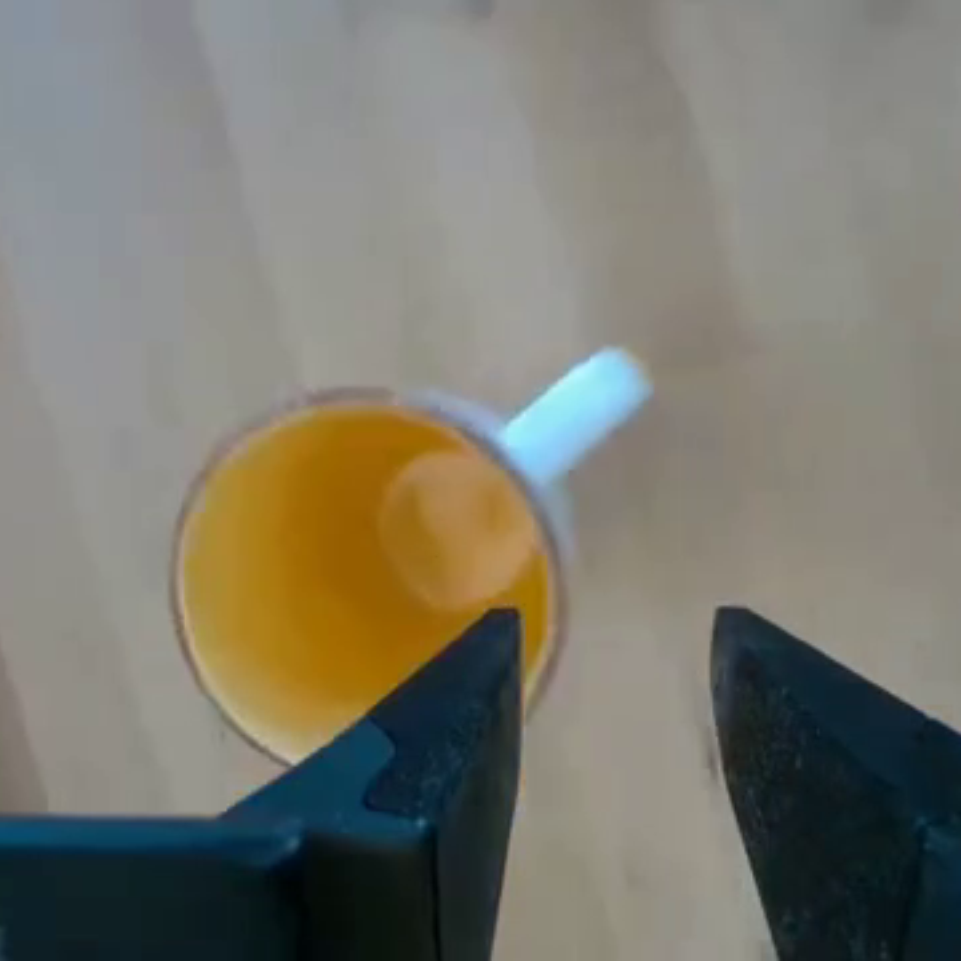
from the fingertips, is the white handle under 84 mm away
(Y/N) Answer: N
